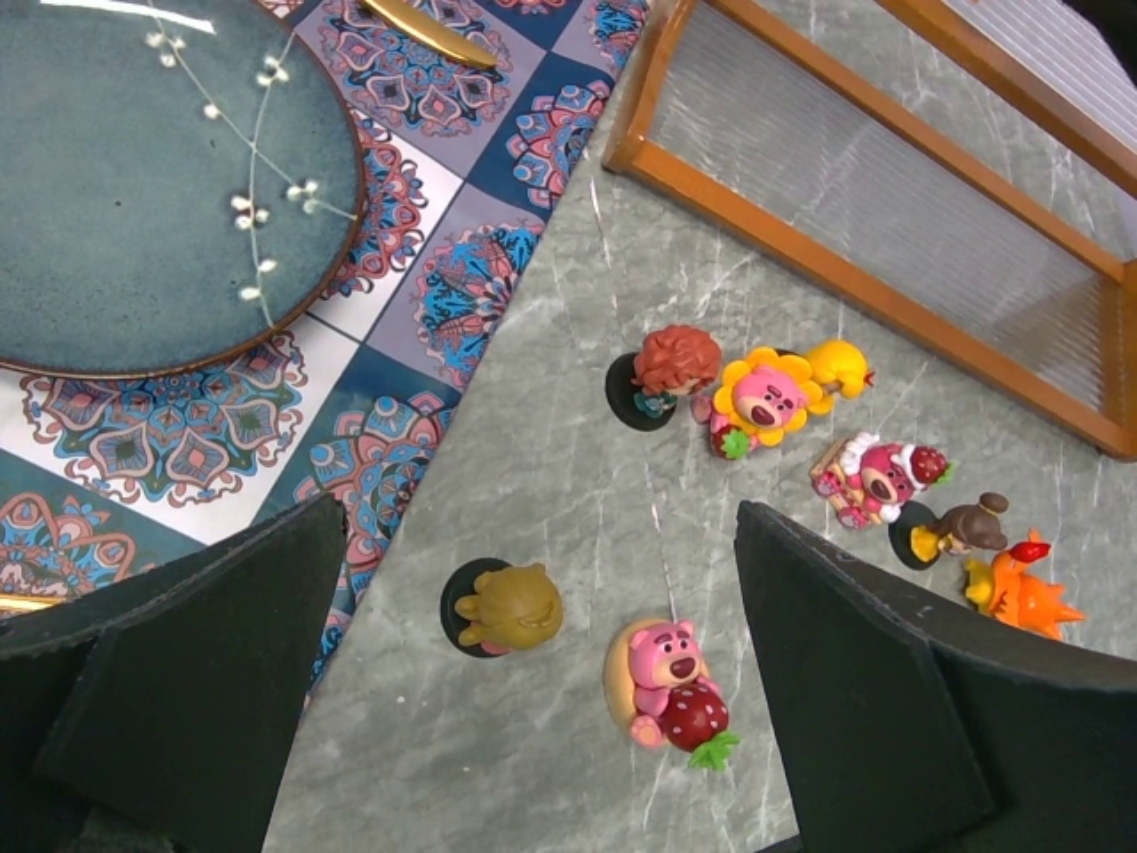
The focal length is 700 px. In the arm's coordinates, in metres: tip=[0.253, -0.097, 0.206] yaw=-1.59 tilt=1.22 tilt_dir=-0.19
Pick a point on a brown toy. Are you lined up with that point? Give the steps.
Brown toy: pixel (507, 608)
Going straight down, the gripper lands at: (382, 583)
Offset right in the image ≈ 0.043 m
Offset up in the image ≈ -0.012 m
Image right, in the arm's axes = (cos(yaw), sin(yaw)) = (cos(-1.59), sin(-1.59)) = (-0.019, -1.000)
Image up, in the arm's axes = (-sin(yaw), cos(yaw)) = (1.000, -0.019)
Move = offset right · image right + offset up · image up = 0.043 · (-0.019, -1.000) + (-0.012) · (1.000, -0.019) = (-0.013, -0.043) m
Target = tip + move = (0.253, -0.097) + (-0.013, -0.043) = (0.240, -0.140) m
Distance to move = √((-0.013)² + (-0.043)²) = 0.045 m
Lined up (within 0.02 m)? 0.045 ≥ 0.02, so no
